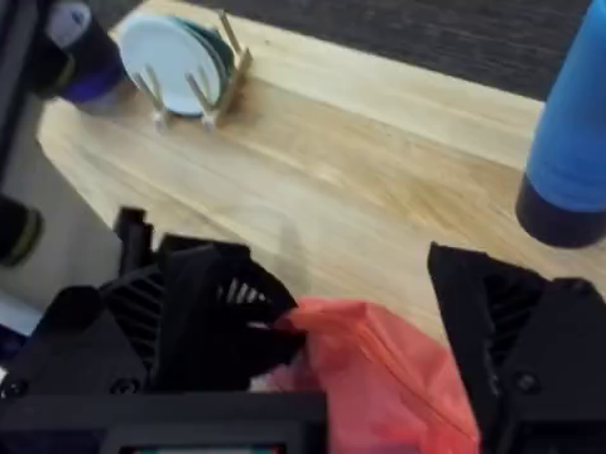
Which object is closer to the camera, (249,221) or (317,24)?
(249,221)

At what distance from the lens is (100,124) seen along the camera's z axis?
0.587m

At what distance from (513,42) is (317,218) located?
5.173ft

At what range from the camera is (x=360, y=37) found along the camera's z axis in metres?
1.892

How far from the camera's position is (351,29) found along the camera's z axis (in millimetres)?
1928

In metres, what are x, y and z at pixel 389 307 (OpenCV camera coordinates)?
(0.071, 0.066, 0.376)

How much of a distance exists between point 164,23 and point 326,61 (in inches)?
7.42

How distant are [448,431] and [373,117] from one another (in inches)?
12.99

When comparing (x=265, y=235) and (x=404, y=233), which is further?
(x=265, y=235)

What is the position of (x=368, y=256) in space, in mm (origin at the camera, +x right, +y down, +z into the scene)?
(57, 26, 405)

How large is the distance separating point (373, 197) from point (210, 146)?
20.1cm

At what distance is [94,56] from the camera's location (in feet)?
1.786

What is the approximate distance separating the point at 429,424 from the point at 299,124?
34.5cm

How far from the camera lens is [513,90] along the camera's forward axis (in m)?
1.545

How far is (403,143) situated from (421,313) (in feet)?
0.586

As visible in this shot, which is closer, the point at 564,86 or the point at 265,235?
the point at 564,86

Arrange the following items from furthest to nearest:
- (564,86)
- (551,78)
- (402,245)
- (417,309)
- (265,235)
(551,78)
(265,235)
(402,245)
(417,309)
(564,86)

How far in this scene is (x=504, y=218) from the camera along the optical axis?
0.391 metres

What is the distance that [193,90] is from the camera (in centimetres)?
49.5

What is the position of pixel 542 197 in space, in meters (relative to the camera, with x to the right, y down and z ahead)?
(0.176, -0.022, 0.333)

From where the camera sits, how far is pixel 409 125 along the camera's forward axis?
0.469 metres

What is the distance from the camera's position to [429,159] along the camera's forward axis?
441 mm

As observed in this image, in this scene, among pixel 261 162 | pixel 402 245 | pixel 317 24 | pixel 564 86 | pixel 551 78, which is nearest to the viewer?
pixel 564 86
